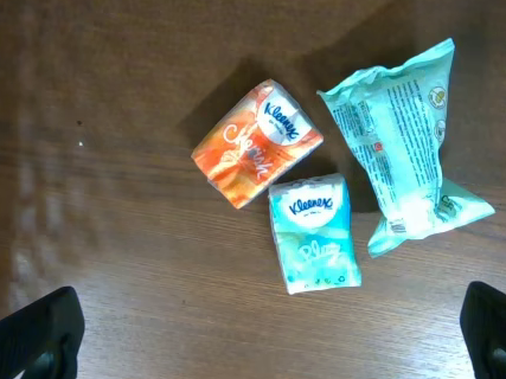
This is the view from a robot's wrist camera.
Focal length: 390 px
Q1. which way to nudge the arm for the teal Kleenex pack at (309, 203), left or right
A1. right

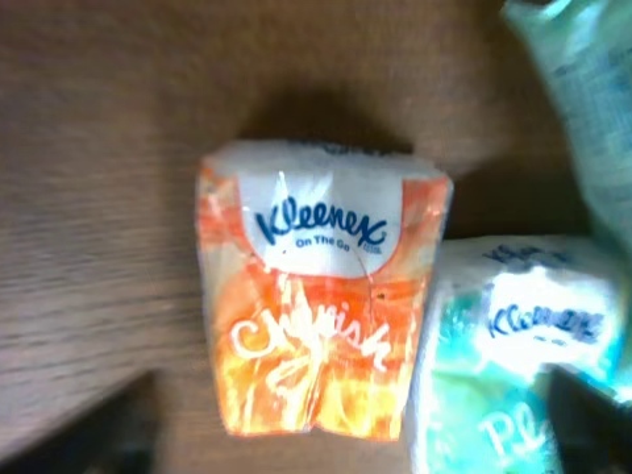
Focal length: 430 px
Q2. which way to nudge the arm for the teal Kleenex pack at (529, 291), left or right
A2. right

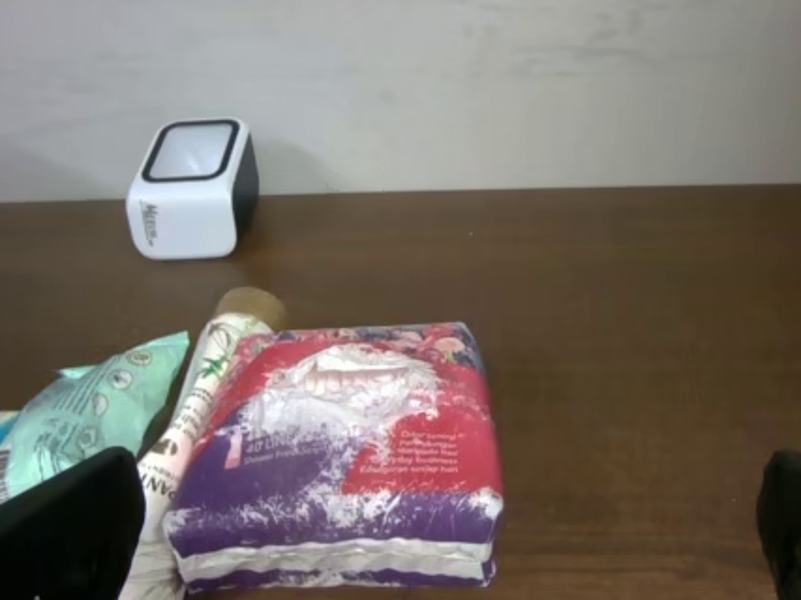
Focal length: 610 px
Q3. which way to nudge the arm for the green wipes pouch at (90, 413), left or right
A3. left

